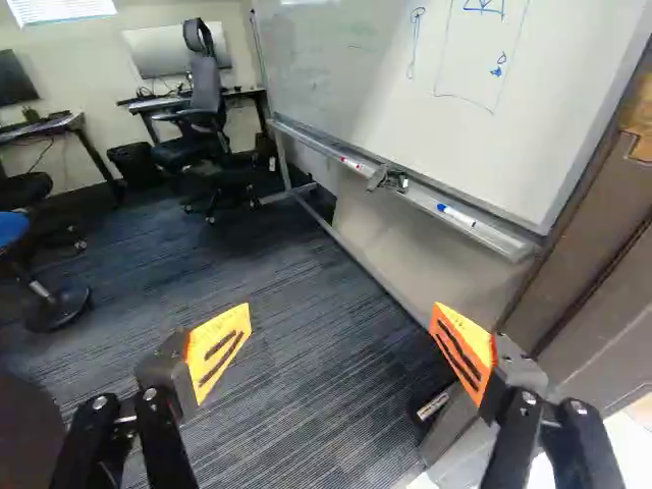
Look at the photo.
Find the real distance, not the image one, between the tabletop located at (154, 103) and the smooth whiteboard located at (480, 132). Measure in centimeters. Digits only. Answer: 266.2
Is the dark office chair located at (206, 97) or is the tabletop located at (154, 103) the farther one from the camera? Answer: tabletop
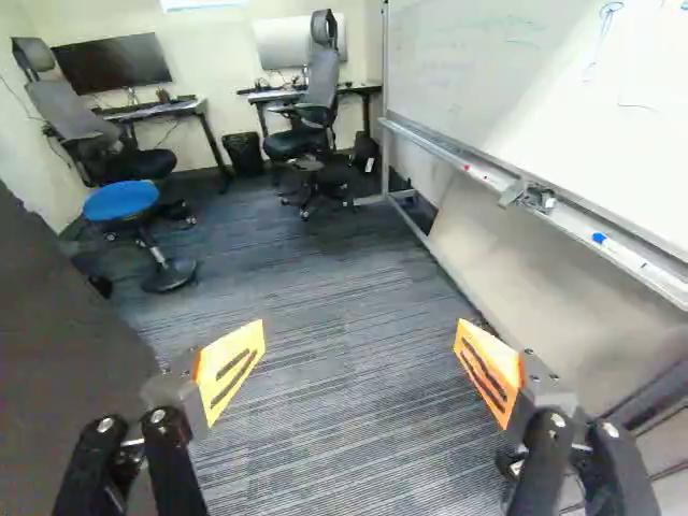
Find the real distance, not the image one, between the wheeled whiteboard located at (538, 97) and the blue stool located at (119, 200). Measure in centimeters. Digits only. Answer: 172.7
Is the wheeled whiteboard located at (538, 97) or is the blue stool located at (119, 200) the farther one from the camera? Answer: blue stool
